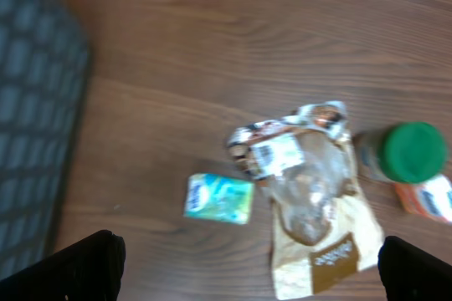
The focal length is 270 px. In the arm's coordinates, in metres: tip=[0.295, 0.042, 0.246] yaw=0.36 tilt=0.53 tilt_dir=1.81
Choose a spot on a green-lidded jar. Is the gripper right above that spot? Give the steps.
Green-lidded jar: at (401, 151)
Where the gripper would land: (233, 192)
Error right in the picture ≈ 0.170 m
Error up in the picture ≈ 0.047 m
Picture right, in the arm's axes = (cos(yaw), sin(yaw)) = (cos(0.36), sin(0.36)) = (0.936, 0.352)
Picture up, in the arm's axes = (-sin(yaw), cos(yaw)) = (-0.352, 0.936)
Move = error right × picture right + error up × picture up = 0.170 × (0.936, 0.352) + 0.047 × (-0.352, 0.936) = (0.143, 0.104) m
Goal = tip + move = (0.295, 0.042) + (0.143, 0.104) = (0.438, 0.146) m
Length of the move = √(0.143² + 0.104²) = 0.177 m
Lined up (within 0.02 m)? 0.177 ≥ 0.02, so no
